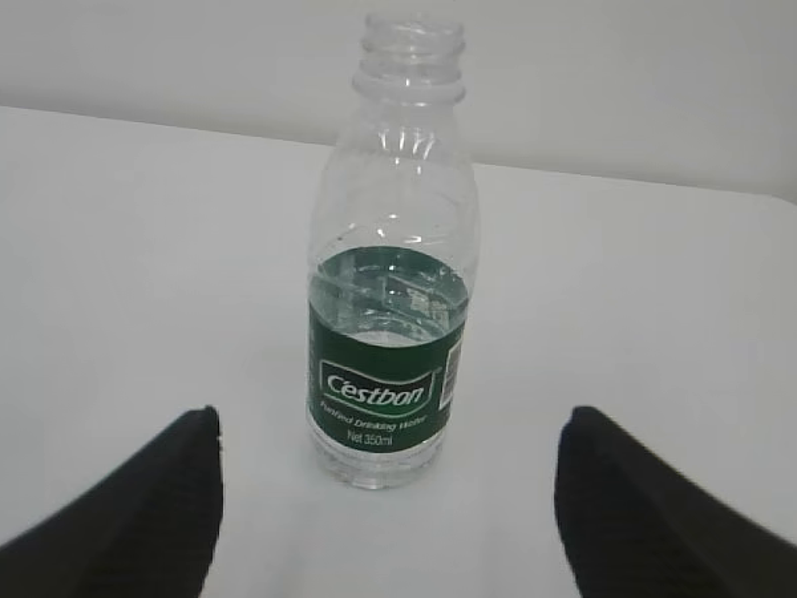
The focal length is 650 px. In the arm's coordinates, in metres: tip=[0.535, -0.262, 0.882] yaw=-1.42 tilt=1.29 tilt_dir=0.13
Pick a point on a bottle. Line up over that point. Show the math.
Bottle: at (393, 233)
Spot straight below the gripper: below the image
Gap right in the image: about 0.005 m
Gap up in the image: about 0.094 m
Image right, in the arm's axes = (cos(yaw), sin(yaw)) = (cos(-1.42), sin(-1.42)) = (0.150, -0.989)
Image up, in the arm's axes = (-sin(yaw), cos(yaw)) = (0.989, 0.150)
Move = gap right * image right + gap up * image up = 0.005 * (0.150, -0.989) + 0.094 * (0.989, 0.150) = (0.094, 0.009) m
New position = tip + move = (0.535, -0.262) + (0.094, 0.009) = (0.629, -0.253) m
Distance to move = sqrt(0.094^2 + 0.009^2) = 0.094 m
Lined up before moving (within 0.02 m)? 0.094 >= 0.02, so no
